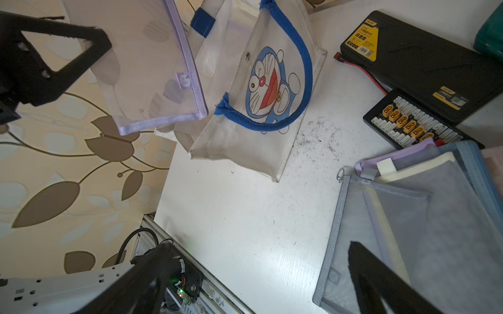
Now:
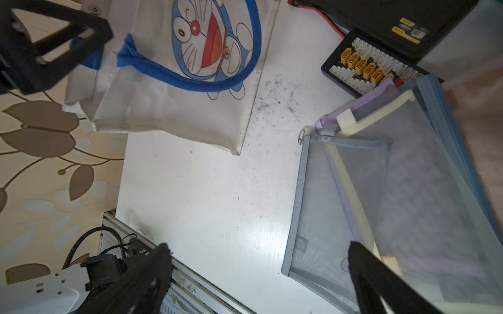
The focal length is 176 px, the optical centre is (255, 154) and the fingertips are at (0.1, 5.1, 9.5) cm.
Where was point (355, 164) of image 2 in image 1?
[394, 209]
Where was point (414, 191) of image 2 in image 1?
[454, 244]
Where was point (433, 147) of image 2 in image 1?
[473, 206]
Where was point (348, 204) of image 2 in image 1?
[384, 244]
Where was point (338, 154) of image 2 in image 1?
[376, 197]
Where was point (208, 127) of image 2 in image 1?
[255, 155]
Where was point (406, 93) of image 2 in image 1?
[447, 154]
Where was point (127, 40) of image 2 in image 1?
[224, 97]
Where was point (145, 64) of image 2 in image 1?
[232, 113]
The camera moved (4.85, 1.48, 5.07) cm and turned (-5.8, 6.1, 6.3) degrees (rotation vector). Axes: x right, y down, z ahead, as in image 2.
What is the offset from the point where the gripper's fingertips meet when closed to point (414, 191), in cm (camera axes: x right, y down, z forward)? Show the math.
In image 1: (454, 244)
Lens distortion: small
Without the rotation = (454, 244) rotated by (5.8, -6.1, -6.3) degrees = (416, 197)
Disparity in y = 197 - 191 = 6 px, too small to triangulate
Depth ≈ 22.1 cm
Right of the camera ≈ 20.0 cm
Down from the camera ≈ 4.4 cm
Offset = (right, down, depth) - fingertips = (20.0, 4.4, 22.1) - (0.1, 5.1, 9.5) = (19.9, -0.7, 12.6) cm
Would the fingertips close on that exact spot? no
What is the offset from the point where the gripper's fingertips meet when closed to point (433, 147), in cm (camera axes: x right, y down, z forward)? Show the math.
In image 1: (473, 206)
Lens distortion: small, but non-square pixels can throw off triangulation
Depth ≈ 19.5 cm
Right of the camera = (x - centre x) × depth / focal length = (433 - 255) × 19.5 / 176 = 19.7 cm
Down from the camera = (y - centre y) × depth / focal length = (147 - 154) × 19.5 / 176 = -0.8 cm
Offset = (right, down, depth) - fingertips = (19.7, -0.8, 19.5) - (0.1, 5.1, 9.5) = (19.6, -5.9, 10.0) cm
Would the fingertips close on that exact spot? no
